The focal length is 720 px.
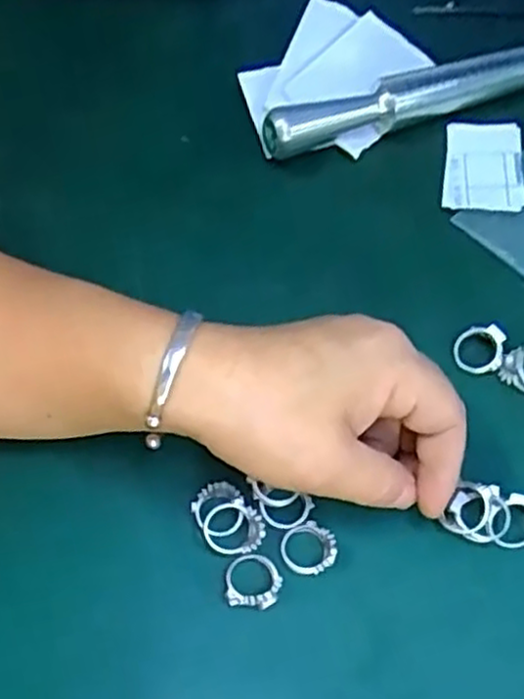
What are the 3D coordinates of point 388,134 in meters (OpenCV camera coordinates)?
(0.059, -0.098, 0.398)

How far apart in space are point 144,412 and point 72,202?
154 millimetres

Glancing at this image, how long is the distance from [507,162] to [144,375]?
23.0 centimetres

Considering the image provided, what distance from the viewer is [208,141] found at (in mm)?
393

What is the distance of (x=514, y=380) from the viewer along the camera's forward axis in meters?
0.338

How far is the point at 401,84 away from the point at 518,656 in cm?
27.1

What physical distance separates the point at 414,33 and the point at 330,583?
0.976 feet

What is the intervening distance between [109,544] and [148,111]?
0.223m

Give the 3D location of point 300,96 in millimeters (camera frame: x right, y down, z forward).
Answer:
(16, -114, 391)

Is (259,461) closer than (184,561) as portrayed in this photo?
Yes

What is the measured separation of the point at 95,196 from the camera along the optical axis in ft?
1.231

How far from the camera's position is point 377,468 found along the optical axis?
0.270 meters

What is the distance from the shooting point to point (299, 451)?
0.246 meters

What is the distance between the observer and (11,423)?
0.278 metres

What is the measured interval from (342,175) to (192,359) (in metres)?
0.174

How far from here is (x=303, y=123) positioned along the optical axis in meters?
0.381

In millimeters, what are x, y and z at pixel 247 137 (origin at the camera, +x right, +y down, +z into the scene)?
(-10, -97, 390)

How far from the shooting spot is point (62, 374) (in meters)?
0.265

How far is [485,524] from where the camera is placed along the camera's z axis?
0.293 meters
